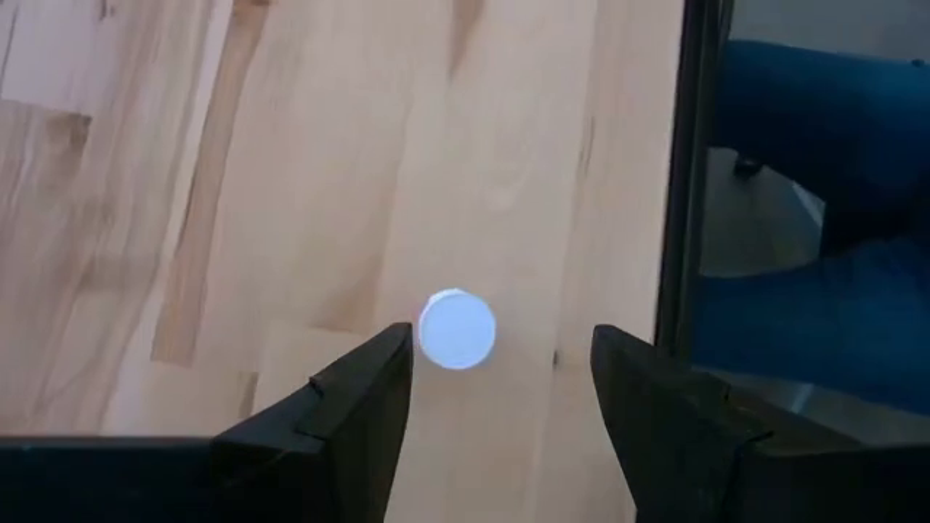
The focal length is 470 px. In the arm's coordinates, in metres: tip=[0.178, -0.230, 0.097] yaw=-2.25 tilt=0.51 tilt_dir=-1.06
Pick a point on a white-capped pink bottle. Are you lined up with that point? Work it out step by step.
White-capped pink bottle: at (458, 327)
Spot straight below the gripper: (470, 340)
Offset right in the picture ~ -0.005 m
Offset up in the picture ~ 0.004 m
Picture right, in the arm's axes = (cos(yaw), sin(yaw)) = (cos(-2.25), sin(-2.25)) = (-0.628, -0.778)
Picture up, in the arm's axes = (-sin(yaw), cos(yaw)) = (0.778, -0.628)
Move = offset right * picture right + offset up * picture up = -0.005 * (-0.628, -0.778) + 0.004 * (0.778, -0.628) = (0.006, 0.001) m
Goal = tip + move = (0.178, -0.230) + (0.006, 0.001) = (0.184, -0.229) m
Length of the move = sqrt(0.006**2 + 0.001**2) = 0.006 m
Lined up (within 0.02 m)? 0.006 < 0.02, so yes
